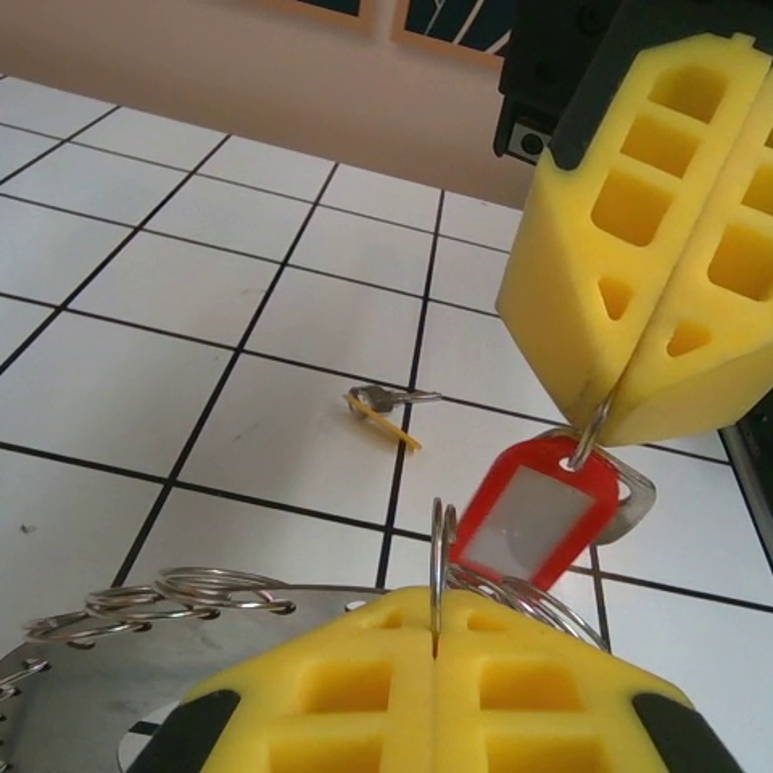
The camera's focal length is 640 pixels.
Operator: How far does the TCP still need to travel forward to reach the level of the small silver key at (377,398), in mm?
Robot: 243
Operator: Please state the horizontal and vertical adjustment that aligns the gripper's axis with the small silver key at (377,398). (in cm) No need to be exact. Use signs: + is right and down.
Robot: [-3, 9]
